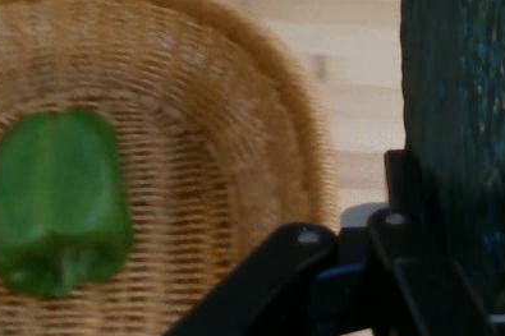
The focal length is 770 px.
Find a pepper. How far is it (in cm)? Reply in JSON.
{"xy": [54, 201], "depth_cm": 36.6}
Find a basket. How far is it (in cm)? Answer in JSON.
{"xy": [215, 74], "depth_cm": 46.1}
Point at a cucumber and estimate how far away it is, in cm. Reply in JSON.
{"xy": [467, 8], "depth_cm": 16.2}
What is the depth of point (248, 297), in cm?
11.4
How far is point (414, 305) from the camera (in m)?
0.105
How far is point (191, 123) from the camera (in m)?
0.461
